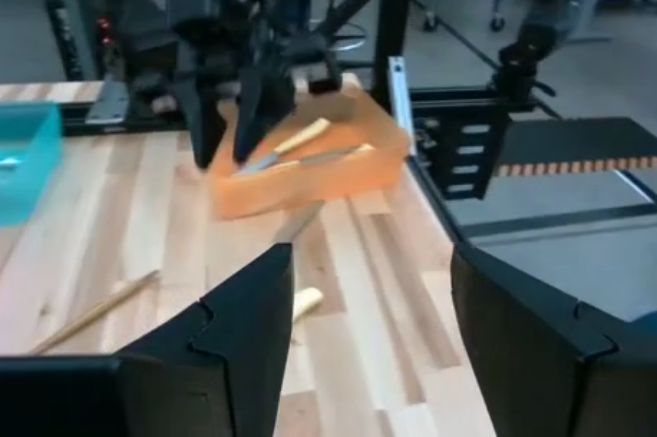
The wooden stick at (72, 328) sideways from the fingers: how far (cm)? Maybe 24.3 cm to the left.
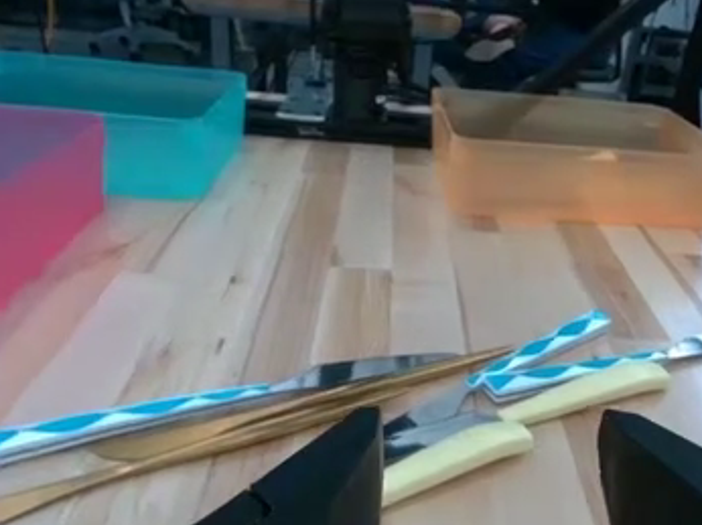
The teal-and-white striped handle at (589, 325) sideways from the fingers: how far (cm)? Maybe 8.5 cm to the right.
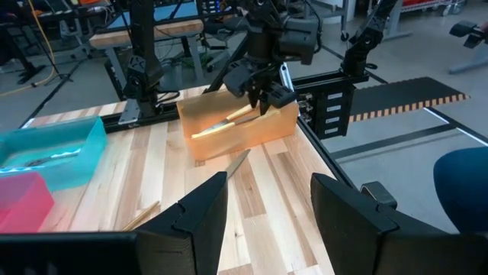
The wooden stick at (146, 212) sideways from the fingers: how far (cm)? Maybe 18.7 cm to the left.
